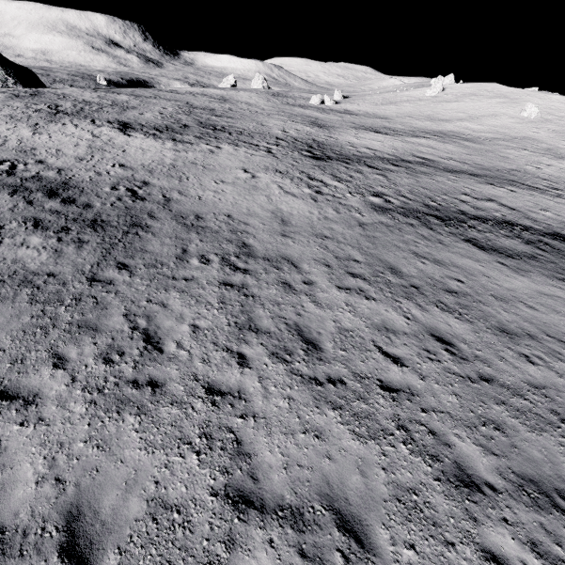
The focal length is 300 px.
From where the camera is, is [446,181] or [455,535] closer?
[455,535]

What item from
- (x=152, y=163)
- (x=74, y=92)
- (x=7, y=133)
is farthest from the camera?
(x=74, y=92)

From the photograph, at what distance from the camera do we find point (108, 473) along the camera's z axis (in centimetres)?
530

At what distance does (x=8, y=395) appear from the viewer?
626 centimetres

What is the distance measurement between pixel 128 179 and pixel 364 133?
37.4 metres

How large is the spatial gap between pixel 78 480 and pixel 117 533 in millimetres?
1156

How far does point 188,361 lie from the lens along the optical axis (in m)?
7.40

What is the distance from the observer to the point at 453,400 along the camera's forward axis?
23.7ft

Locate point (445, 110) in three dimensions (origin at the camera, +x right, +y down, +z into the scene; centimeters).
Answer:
(3543, -3750, 6410)

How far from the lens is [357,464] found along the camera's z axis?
5820 mm

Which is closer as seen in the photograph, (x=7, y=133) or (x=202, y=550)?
(x=202, y=550)

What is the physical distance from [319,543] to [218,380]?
3548 millimetres

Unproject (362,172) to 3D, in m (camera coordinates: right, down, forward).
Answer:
(6.78, -9.34, 25.18)

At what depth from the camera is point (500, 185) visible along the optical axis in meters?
26.7

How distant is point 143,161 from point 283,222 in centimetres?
1274

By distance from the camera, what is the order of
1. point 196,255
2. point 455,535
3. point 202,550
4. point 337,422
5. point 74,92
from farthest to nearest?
point 74,92 → point 196,255 → point 337,422 → point 455,535 → point 202,550

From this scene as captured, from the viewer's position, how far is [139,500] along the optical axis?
16.5 feet

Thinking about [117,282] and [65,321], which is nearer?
[65,321]

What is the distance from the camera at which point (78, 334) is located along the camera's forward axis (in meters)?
7.74

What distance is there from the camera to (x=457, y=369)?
805 centimetres

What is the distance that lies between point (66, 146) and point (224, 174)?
40.0 ft

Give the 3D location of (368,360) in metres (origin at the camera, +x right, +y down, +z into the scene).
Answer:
(2.27, 2.06, 8.00)

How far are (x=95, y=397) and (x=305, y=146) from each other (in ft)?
104
